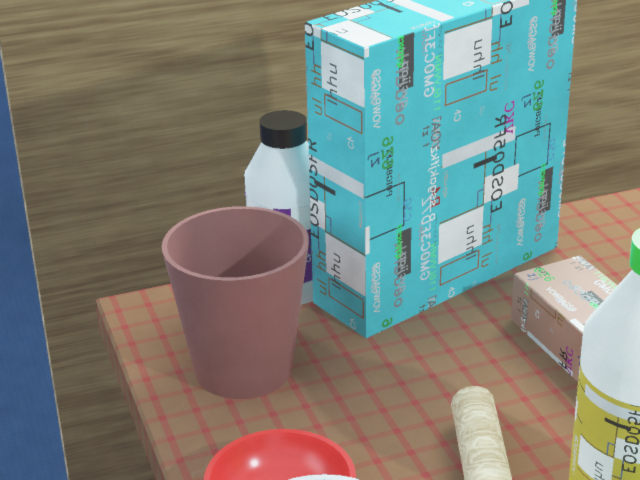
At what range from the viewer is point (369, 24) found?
747mm

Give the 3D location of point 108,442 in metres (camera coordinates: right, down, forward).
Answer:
(-0.219, 0.210, 1.326)

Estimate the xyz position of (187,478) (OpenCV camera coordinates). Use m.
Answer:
(-0.073, 0.131, 0.703)

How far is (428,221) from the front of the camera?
0.809 m

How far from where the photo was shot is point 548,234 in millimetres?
895

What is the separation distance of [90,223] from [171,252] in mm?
466

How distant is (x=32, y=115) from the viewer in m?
1.130

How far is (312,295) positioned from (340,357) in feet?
0.223

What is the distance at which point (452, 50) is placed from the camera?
29.99 inches

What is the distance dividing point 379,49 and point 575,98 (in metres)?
0.645

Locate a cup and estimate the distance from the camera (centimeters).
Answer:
(238, 311), 72.1 centimeters

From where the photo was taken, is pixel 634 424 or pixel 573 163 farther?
pixel 573 163

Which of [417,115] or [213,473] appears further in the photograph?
[417,115]

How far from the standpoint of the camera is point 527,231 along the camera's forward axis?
878 millimetres

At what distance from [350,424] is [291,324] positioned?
68mm

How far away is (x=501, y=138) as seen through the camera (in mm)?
822

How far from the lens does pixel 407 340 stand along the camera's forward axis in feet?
2.668

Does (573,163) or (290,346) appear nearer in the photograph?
(290,346)
